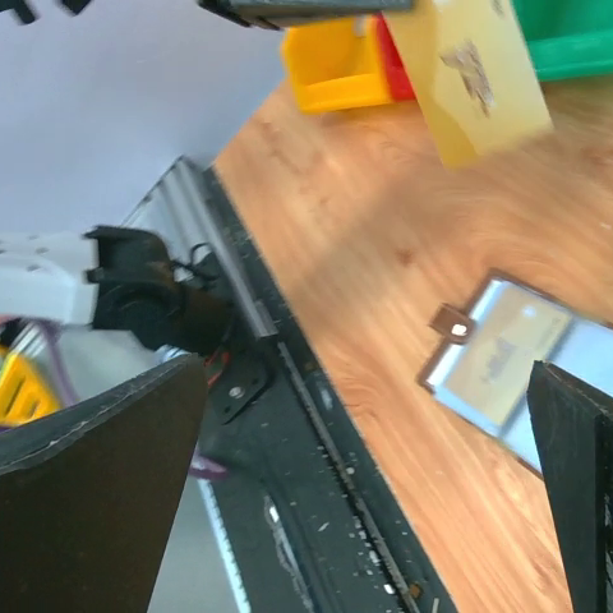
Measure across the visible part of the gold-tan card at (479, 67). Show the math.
True size ≈ 5.3 cm
Edges: (415, 93), (526, 49)
Size in pixels = √((526 - 415)² + (93 - 49)²) = 119 px
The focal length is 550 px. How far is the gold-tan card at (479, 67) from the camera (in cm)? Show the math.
Distance from the camera = focal length × true size / size in pixels = 550 × 5.3 / 119 = 24.5 cm
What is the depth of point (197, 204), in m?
0.68
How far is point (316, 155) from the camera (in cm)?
58.4
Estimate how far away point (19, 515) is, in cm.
7.4
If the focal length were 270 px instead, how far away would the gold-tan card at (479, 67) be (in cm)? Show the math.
Distance from the camera = focal length × true size / size in pixels = 270 × 5.3 / 119 = 12.0 cm
